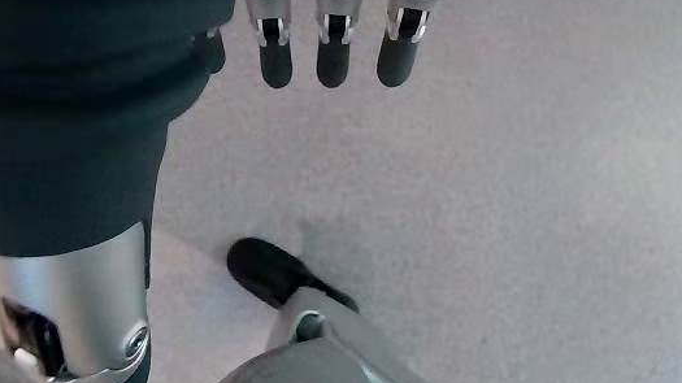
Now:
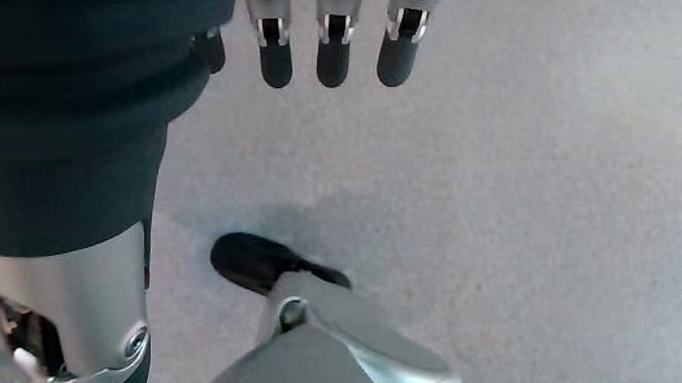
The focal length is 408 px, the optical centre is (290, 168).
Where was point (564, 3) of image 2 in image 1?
[612, 83]
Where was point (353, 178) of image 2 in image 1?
[380, 208]
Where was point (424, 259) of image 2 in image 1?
[435, 301]
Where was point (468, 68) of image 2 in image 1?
[510, 125]
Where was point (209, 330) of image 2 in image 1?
[211, 327]
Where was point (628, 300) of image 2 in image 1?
[626, 382]
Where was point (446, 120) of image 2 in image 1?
[480, 170]
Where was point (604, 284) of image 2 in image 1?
[606, 362]
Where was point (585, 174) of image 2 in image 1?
[606, 250]
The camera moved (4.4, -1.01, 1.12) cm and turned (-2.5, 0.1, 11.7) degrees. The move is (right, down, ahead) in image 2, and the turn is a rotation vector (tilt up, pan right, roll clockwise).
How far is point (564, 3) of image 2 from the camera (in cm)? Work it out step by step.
Same point in image 1: (612, 83)
Lens distortion: small
With the camera's turn undone = (612, 83) rotated by (2.5, -0.1, -11.7) degrees = (589, 0)
Parallax in x = 589 - 564 = 25 px
Pixels from centre = 589 - 290 = 299 px
Depth = (focal length * move right - pixels from centre * move ahead) / parallax = (408 * 4.4 - 299 * 1.12) / 25 = (1795.2 - 334.88) / 25 = 1460.32 / 25 = 58.4 cm
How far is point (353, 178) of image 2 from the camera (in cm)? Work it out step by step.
Same point in image 1: (380, 208)
Lens distortion: small
With the camera's turn undone = (380, 208) rotated by (2.5, -0.1, -11.7) degrees = (383, 171)
Parallax in x = 383 - 353 = 30 px
Pixels from centre = 383 - 290 = 93 px
Depth = (focal length * move right - pixels from centre * move ahead) / parallax = (408 * 4.4 - 93 * 1.12) / 30 = (1795.2 - 104.16) / 30 = 1691.04 / 30 = 56.4 cm
